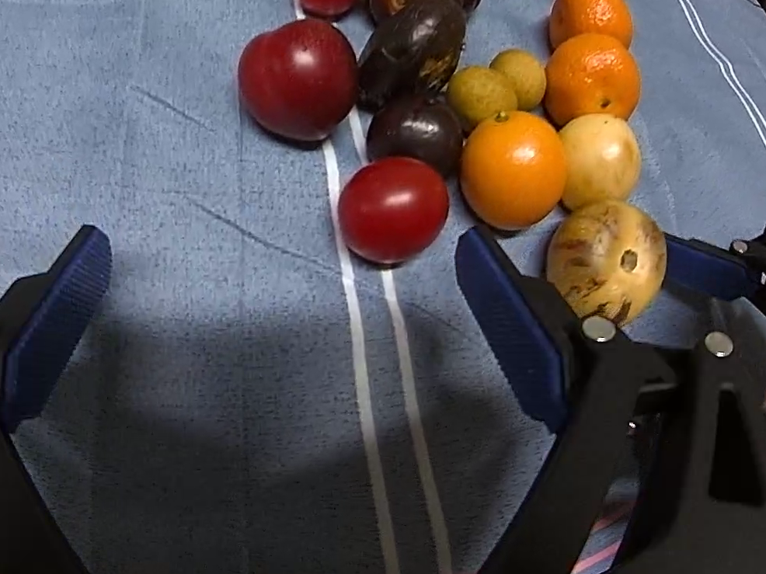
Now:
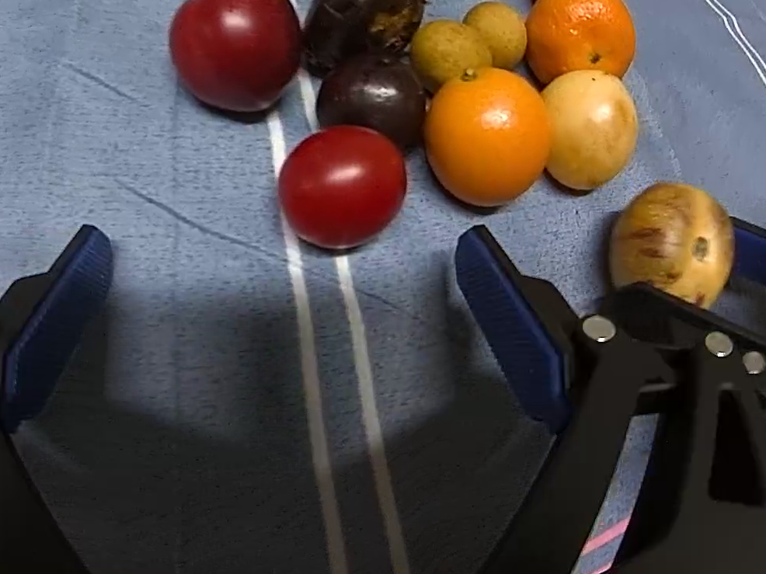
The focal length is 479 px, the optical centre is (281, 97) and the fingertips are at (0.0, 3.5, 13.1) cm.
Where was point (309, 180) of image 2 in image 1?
[367, 204]
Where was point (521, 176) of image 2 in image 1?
[541, 205]
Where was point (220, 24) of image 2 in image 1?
[290, 61]
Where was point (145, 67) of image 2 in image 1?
[209, 94]
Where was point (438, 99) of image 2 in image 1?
[474, 137]
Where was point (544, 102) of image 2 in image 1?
[562, 141]
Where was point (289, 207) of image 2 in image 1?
[346, 227]
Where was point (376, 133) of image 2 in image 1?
[424, 165]
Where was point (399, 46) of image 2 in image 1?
[438, 86]
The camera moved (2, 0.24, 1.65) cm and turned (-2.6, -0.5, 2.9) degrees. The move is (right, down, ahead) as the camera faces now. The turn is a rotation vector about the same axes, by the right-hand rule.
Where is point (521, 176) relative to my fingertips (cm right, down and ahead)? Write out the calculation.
Match in image 1: (541, 205)
Lens distortion: too large to triangulate
Depth ≈ 11.6 cm
Right of the camera ≈ 6.5 cm
Down from the camera ≈ 2.1 cm
From the fingertips = (right, down, depth) - fingertips = (6.5, 2.1, 11.6) - (0.0, 3.5, 13.1) = (6.5, -1.4, -1.5) cm
Would closing now pinch that exact spot? no
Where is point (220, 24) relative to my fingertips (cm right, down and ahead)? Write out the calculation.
Match in image 1: (290, 61)
Lens distortion: small
With the camera's turn undone = (290, 61) rotated by (2.6, 0.5, -2.9) degrees = (292, 39)
Disparity in x = 292 - 220 = 72 px
Pixels from centre = 292 - 281 = 11 px
Depth = (focal length × move right - pixels from centre × move ahead) / disparity = (479 × 2 - 11 × 1.65) / 72 = (958 - 18.15) / 72 = 939.85 / 72 = 13.1 cm
Right of the camera = (x - centre x) × depth / focal length = (220 - 281) × 13.1 / 479 = -1.7 cm
Down from the camera = (y - centre y) × depth / focal length = (24 - 97) × 13.1 / 479 = -2.0 cm
From the fingertips = (right, down, depth) - fingertips = (-1.7, -2.0, 13.1) - (0.0, 3.5, 13.1) = (-1.7, -5.5, 0.0) cm
Would closing now pinch that exact spot? no
